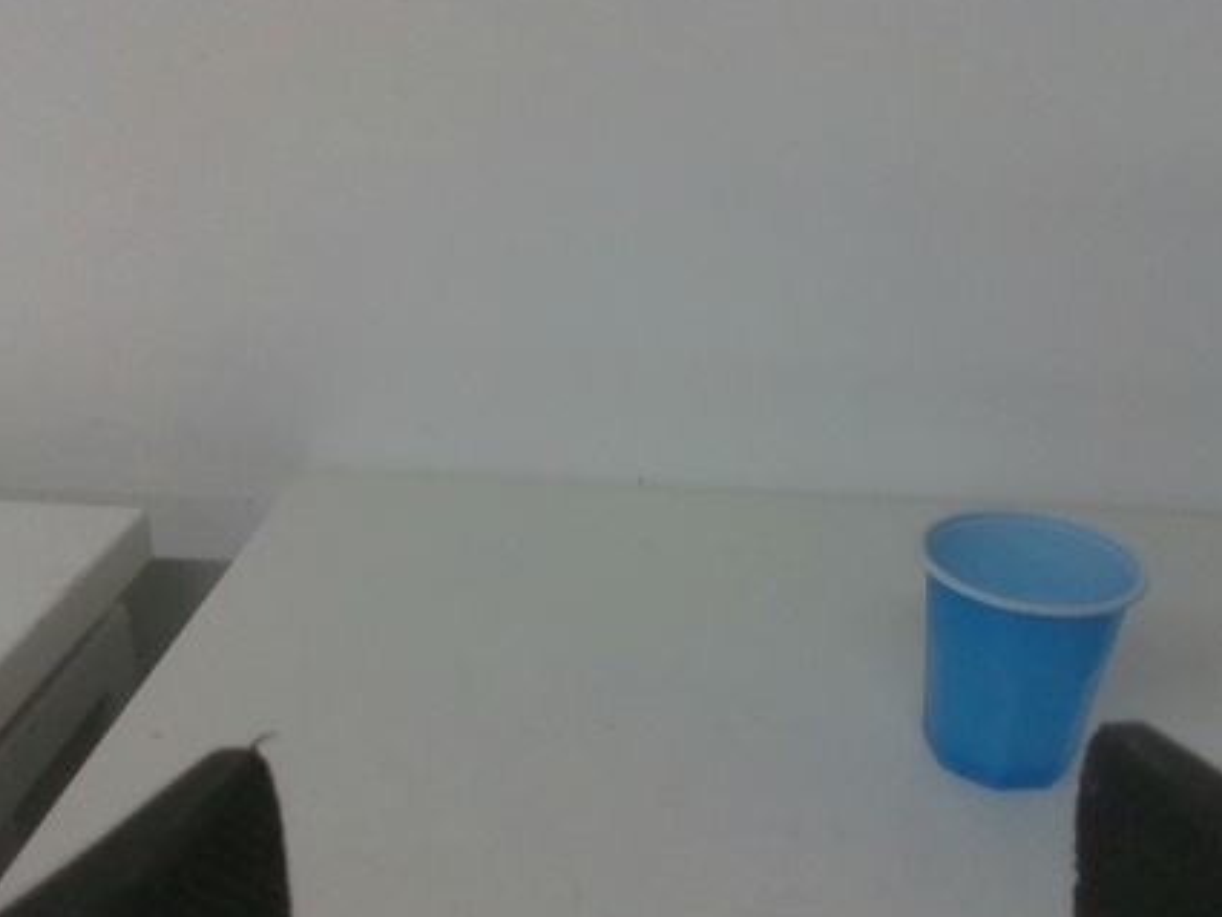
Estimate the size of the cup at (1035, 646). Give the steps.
Real size ~ 9.2 cm
Endpoints: (1035, 515), (1035, 786)
Size in pixels = 786 - 515 = 271 px
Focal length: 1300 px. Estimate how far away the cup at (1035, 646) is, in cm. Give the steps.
Distance = focal length * real size / size in pixels = 1300 * 9.2 / 271 = 44.1 cm
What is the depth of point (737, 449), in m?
0.63
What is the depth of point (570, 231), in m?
0.59
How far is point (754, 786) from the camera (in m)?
0.43
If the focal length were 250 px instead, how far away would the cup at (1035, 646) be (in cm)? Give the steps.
Distance = focal length * real size / size in pixels = 250 * 9.2 / 271 = 8.5 cm
